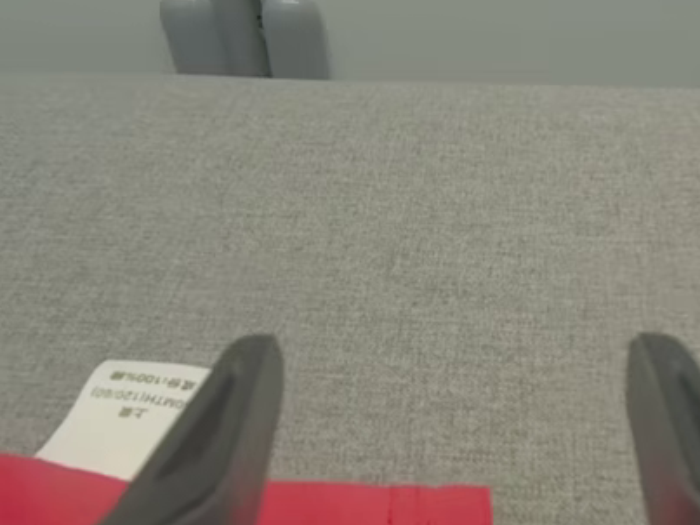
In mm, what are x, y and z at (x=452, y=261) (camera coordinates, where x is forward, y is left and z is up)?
(208, -25, 0)

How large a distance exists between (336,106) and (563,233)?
0.319ft

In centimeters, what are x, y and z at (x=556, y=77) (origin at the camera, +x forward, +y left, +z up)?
(57.9, -14.1, 12.7)

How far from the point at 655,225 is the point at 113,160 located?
15.3 cm

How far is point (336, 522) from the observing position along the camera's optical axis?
14.2cm

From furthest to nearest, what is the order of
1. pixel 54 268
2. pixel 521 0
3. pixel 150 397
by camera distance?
pixel 521 0
pixel 54 268
pixel 150 397

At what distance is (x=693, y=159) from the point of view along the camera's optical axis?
238 mm

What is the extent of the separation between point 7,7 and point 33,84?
369mm

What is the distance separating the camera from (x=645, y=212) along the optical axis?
0.22 metres

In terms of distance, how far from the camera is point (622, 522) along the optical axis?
5.90 inches

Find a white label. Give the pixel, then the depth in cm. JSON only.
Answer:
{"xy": [118, 412], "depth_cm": 17.7}

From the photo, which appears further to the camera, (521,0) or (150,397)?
(521,0)

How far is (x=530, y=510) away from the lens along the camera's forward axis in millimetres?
154

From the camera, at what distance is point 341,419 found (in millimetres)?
172

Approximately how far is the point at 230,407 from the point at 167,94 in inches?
8.56

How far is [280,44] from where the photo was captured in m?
0.60

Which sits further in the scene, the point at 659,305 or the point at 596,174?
the point at 596,174

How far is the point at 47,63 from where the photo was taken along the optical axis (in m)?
0.65
